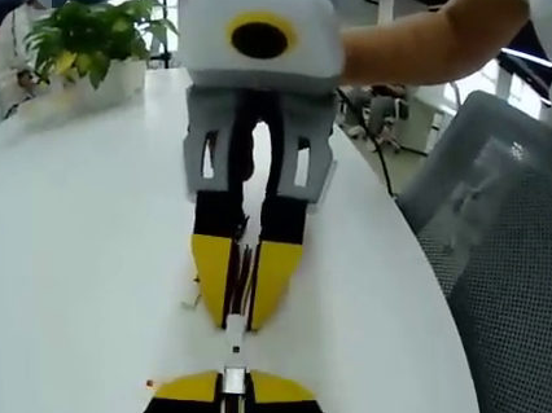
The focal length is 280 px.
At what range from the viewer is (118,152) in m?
0.33

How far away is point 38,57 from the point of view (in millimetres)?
407

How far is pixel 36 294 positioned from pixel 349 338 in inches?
8.18

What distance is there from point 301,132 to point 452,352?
17.1 cm

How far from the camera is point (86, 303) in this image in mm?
131

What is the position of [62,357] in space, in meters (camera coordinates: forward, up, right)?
(0.097, -0.079, -0.114)

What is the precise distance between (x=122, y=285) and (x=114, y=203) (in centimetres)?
10.6

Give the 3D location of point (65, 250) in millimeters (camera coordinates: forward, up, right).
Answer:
(165, -29, -162)

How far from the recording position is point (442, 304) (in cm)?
17.2

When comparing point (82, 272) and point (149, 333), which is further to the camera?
point (82, 272)

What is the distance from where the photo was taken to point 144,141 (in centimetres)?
36.2

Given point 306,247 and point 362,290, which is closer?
point 362,290

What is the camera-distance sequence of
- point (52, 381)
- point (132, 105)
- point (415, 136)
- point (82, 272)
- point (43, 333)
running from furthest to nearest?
point (415, 136), point (132, 105), point (82, 272), point (43, 333), point (52, 381)

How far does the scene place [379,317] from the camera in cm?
15.7

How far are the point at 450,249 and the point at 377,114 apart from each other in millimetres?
3002

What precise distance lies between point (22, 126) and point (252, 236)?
0.81 meters

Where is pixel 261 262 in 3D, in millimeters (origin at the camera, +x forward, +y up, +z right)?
(129, -27, -7)

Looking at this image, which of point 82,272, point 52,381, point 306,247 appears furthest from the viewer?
point 306,247

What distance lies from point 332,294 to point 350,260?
1.55 inches

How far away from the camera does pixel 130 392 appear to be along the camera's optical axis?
9.5 cm

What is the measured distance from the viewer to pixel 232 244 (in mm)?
130

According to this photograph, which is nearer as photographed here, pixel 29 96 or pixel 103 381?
pixel 103 381

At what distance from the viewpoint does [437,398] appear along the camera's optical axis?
0.11 m
